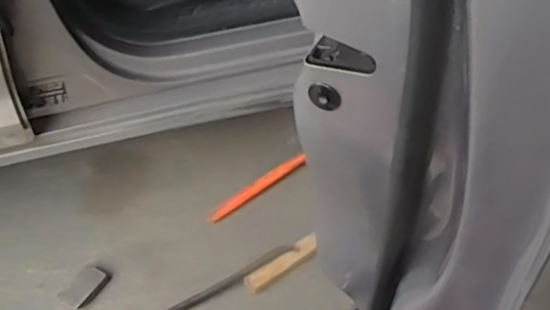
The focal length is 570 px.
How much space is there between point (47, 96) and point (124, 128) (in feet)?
0.57

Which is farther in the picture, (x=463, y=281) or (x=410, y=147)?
(x=463, y=281)

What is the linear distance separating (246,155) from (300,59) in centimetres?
25.6

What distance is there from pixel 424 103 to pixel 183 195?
1.07 metres

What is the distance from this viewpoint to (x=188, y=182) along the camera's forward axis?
1.31 metres

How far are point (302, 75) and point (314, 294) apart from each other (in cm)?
44.7

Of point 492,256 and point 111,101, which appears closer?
point 492,256

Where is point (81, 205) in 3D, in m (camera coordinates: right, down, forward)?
(-0.442, 0.116, 1.270)

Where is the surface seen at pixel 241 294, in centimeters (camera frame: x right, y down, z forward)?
(-6.6, 27.1, 110.2)

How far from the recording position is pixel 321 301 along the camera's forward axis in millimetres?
1099

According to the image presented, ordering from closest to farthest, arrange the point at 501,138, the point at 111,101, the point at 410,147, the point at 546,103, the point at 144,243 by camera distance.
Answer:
the point at 546,103 → the point at 501,138 → the point at 410,147 → the point at 111,101 → the point at 144,243

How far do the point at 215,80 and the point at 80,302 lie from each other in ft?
1.66

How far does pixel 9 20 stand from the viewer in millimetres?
886

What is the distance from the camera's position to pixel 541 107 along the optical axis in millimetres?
237

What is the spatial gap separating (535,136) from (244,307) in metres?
0.90

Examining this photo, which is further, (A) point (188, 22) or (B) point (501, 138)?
(A) point (188, 22)

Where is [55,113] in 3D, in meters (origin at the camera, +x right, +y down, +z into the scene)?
(-0.405, -0.076, 1.023)

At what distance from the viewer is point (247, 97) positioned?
3.880 feet

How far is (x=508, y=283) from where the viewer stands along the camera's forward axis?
31.9 centimetres

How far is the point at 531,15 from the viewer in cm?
21.2

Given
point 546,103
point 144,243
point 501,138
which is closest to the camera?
point 546,103

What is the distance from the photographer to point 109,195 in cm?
129.0

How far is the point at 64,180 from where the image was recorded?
1.30 meters
